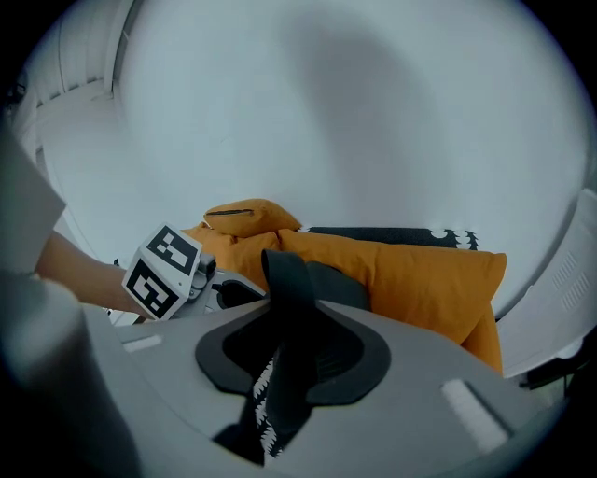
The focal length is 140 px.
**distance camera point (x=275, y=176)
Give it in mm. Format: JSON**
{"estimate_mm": 425}

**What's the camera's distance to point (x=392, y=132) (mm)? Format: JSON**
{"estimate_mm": 225}

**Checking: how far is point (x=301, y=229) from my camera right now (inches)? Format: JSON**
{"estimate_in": 19.5}

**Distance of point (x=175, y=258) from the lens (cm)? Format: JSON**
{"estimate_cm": 11.8}

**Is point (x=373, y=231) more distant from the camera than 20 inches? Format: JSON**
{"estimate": false}

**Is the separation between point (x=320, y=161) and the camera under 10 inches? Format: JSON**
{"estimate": false}

